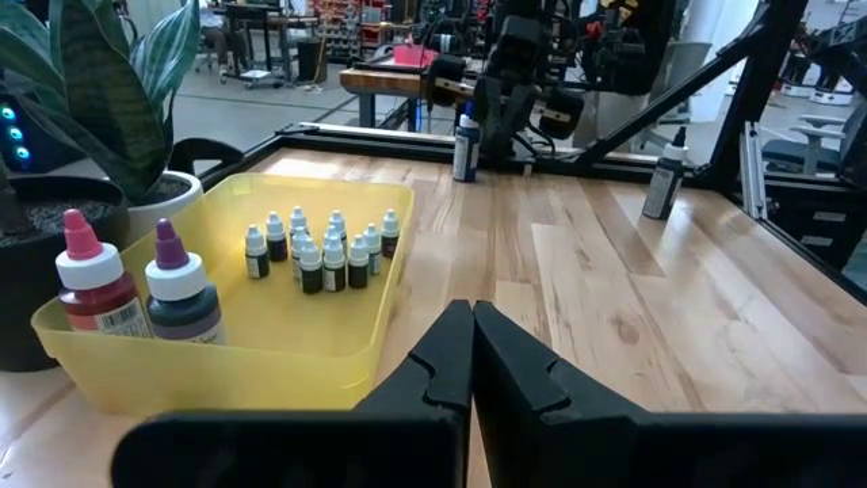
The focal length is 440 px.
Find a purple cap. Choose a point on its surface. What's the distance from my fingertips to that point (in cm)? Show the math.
Where the fingertips would meet: pixel (477, 324), depth ~ 11.0 cm
Purple cap: pixel (172, 258), depth ~ 22.2 cm
Ahead = object depth - fingertip depth = 22.2 - 11.0 = 11.2 cm
Right of the fingertips ~ -14.5 cm
Down from the fingertips ~ -1.4 cm
Total distance = sqrt(ahead**2 + right**2 + down**2) = sqrt(11.2**2 + (-14.5)**2 + (-1.4)**2) = 18.4 cm
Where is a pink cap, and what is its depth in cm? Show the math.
Location: (83, 244)
Opposite edges: (79, 212), (85, 259)
Span in the image = sqrt((85 - 79)**2 + (259 - 212)**2) = 47 px
Actual span ~ 2.5 cm
Depth = focal length * actual span / span in the image = 440 * 2.5 / 47 = 23.4 cm
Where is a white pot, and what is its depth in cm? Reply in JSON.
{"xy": [145, 214], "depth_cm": 34.1}
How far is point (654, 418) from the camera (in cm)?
3.6
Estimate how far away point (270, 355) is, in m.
0.215
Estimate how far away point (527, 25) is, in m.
0.499
